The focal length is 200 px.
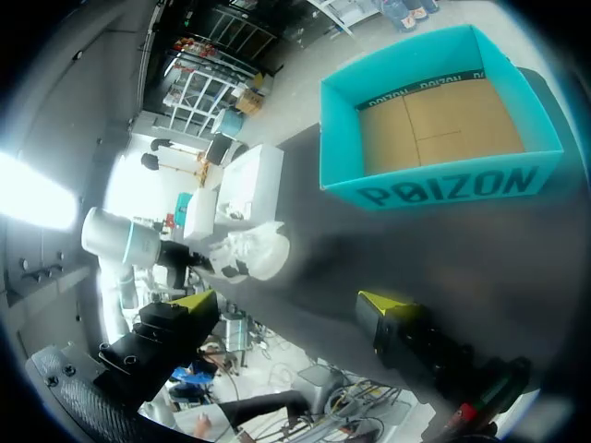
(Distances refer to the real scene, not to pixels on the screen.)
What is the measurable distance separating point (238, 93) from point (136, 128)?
3.06m

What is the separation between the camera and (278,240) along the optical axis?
0.38 m

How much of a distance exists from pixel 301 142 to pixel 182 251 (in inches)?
20.08

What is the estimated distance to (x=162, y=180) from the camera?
12.644 ft

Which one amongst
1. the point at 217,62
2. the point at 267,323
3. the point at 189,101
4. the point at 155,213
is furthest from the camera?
the point at 155,213

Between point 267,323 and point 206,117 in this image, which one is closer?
point 267,323

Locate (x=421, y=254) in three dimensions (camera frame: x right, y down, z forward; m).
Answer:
(0.246, 0.059, 0.300)

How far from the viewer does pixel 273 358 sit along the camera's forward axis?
1669mm

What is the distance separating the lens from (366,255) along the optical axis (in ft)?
1.30

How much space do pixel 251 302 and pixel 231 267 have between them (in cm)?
36.9

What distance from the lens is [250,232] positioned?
15.84 inches

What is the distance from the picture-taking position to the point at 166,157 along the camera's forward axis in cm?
391.1

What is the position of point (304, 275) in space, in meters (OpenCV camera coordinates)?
(0.041, 0.147, 0.528)

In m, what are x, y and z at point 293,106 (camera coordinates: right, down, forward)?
(0.049, -1.477, 2.172)

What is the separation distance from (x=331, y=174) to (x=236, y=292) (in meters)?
0.71

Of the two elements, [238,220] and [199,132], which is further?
[199,132]

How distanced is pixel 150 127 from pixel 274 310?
5.34 meters

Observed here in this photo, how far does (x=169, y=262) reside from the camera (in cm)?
39.4

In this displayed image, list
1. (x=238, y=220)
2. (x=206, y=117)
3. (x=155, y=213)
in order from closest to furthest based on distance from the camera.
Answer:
1. (x=238, y=220)
2. (x=155, y=213)
3. (x=206, y=117)

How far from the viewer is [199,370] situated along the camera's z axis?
5.643 ft

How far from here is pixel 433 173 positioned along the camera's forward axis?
0.616 ft

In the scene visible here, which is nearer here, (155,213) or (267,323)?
(267,323)

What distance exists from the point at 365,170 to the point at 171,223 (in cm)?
400.9
